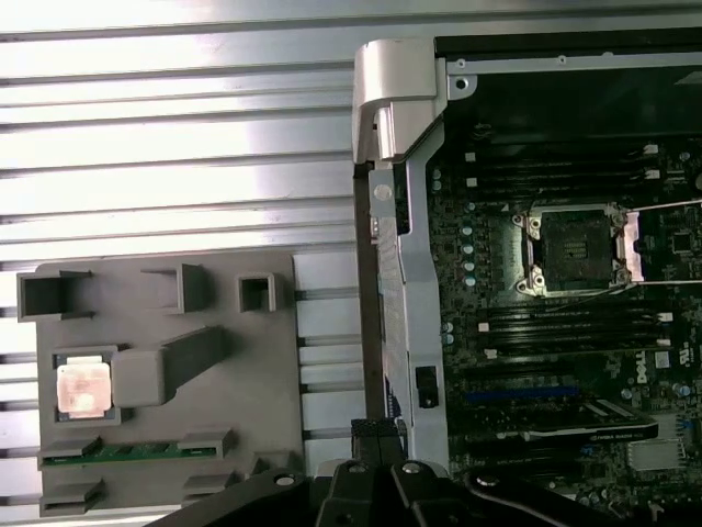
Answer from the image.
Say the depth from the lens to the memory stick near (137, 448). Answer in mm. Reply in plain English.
Depth: 352 mm.

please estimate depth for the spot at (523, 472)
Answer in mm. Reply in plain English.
The spot at (523, 472) sits about 352 mm away.

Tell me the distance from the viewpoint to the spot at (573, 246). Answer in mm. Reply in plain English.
Estimated at 356 mm.

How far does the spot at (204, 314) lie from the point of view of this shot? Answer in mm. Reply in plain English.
Around 368 mm.

